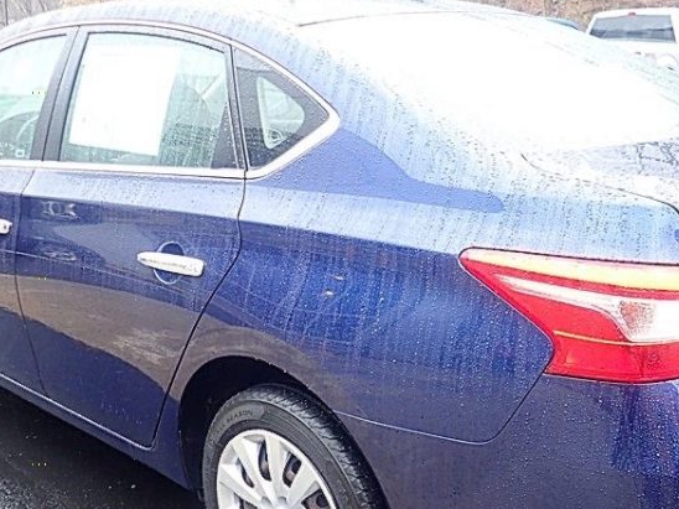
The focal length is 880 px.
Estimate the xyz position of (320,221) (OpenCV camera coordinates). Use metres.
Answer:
(-0.04, -0.08, 2.08)

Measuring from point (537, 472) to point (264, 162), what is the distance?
1.07 metres

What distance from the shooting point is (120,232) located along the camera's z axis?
8.51 ft

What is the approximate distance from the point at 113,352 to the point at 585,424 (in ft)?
5.10

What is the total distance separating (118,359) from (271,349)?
755 mm

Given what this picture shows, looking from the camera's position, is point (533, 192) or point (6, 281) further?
point (6, 281)

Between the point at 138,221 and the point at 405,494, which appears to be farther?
the point at 138,221

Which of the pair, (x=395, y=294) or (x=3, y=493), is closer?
(x=395, y=294)

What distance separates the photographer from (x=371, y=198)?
2.03 m

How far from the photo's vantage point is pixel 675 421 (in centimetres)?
162

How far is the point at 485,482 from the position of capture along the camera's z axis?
1.81m

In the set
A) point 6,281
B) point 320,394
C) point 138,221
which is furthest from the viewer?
point 6,281

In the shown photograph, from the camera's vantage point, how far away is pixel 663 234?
1665 mm

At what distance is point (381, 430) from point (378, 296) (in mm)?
303

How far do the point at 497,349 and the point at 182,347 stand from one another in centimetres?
100

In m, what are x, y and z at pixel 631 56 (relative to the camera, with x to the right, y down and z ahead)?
(1.01, -0.68, 3.02)

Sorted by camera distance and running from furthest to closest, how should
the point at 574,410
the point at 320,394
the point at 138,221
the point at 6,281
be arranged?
the point at 6,281, the point at 138,221, the point at 320,394, the point at 574,410

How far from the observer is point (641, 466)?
1.63 metres

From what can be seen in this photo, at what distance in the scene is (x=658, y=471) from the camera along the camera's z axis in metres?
1.62

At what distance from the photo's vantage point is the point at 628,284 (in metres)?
1.66

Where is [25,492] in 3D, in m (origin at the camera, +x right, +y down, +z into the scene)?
(-1.12, 0.85, 3.16)

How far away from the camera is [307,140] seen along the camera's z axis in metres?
2.23

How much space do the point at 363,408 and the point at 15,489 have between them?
5.90ft
